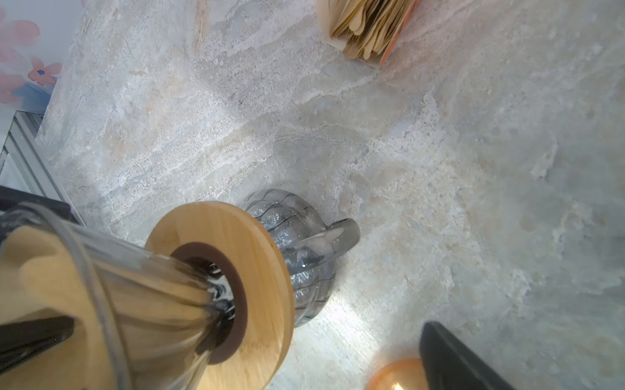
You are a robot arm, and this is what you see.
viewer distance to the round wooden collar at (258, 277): 12 cm
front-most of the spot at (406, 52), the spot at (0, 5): The spot at (406, 52)
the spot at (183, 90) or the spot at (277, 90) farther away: The spot at (183, 90)
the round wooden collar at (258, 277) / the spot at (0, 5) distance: 52 cm
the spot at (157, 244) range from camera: 15 cm
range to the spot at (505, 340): 18 cm
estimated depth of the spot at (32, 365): 10 cm
